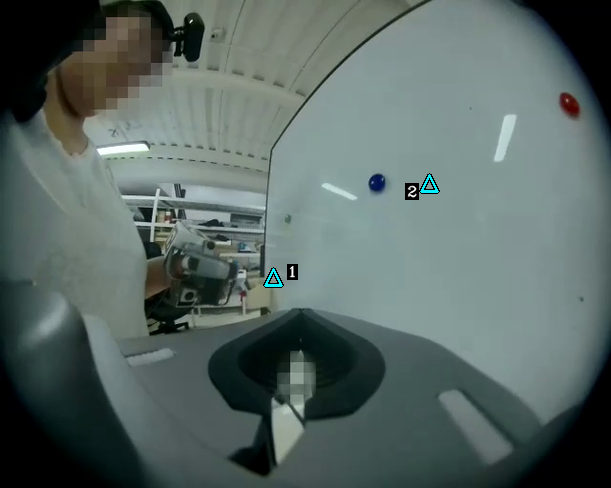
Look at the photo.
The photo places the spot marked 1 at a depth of 566 mm.
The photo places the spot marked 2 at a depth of 139 mm.
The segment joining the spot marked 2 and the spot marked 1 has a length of 556 mm.
